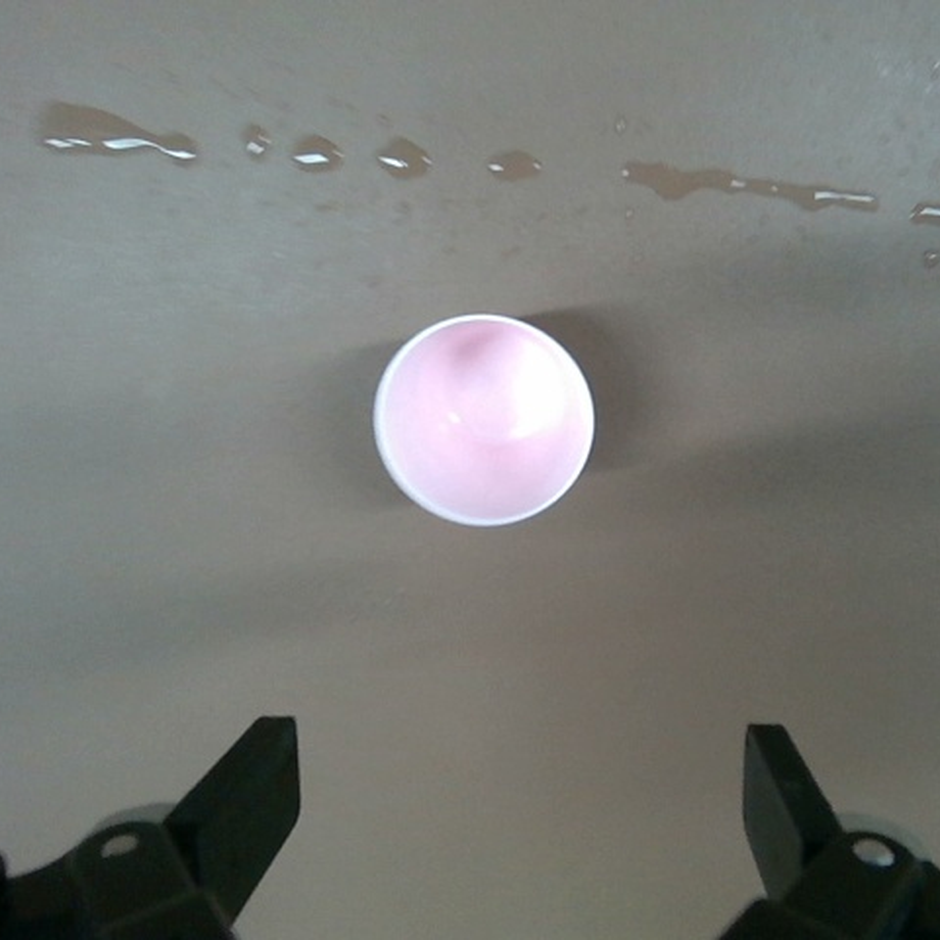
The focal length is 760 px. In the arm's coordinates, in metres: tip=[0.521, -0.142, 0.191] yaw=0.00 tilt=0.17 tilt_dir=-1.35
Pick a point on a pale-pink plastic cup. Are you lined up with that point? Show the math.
Pale-pink plastic cup: at (482, 412)
Spot straight below the gripper: (531, 499)
Error right in the picture ≈ -0.022 m
Error up in the picture ≈ 0.044 m
Picture right, in the arm's axes = (cos(yaw), sin(yaw)) = (cos(0.00), sin(0.00)) = (1.000, 0.000)
Picture up, in the arm's axes = (-sin(yaw), cos(yaw)) = (0.000, 1.000)
Move = error right × picture right + error up × picture up = -0.022 × (1.000, 0.000) + 0.044 × (0.000, 1.000) = (-0.022, 0.044) m
New position = tip + move = (0.521, -0.142) + (-0.022, 0.044) = (0.499, -0.098) m
Distance to move = √((-0.022)² + 0.044²) = 0.049 m
Lined up (within 0.02 m)? 0.049 ≥ 0.02, so no
